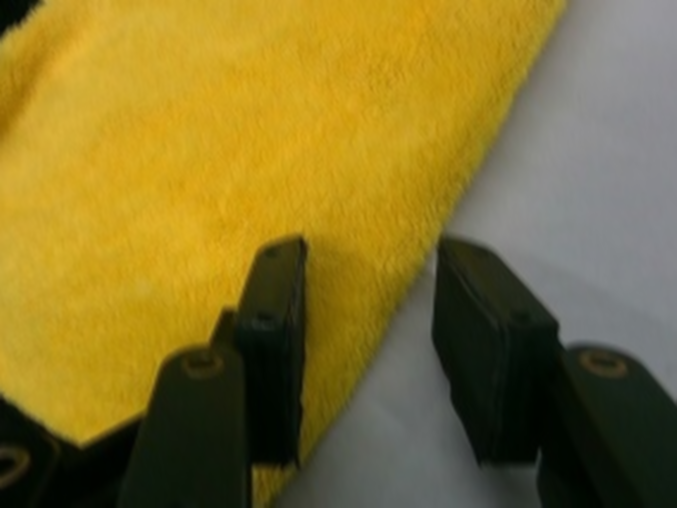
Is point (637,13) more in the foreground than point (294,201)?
Nope.

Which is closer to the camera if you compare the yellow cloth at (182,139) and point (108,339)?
Point (108,339).

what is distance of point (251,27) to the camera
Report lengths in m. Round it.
0.14 m.

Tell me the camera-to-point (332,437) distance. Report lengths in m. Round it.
0.11 m.

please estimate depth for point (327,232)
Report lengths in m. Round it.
0.10 m.

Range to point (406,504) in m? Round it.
0.10 m.

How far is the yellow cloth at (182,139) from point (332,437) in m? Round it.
0.08 m.

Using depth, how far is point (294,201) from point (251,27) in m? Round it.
0.06 m.

